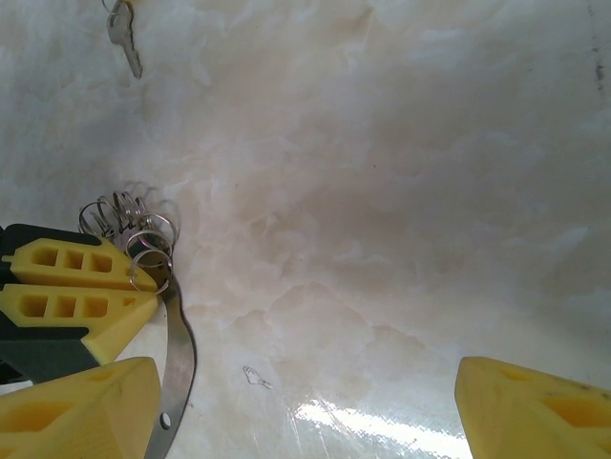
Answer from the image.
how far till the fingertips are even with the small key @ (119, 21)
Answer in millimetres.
Close to 195 mm.
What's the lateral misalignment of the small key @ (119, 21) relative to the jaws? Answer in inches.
It's 4.5 in left.
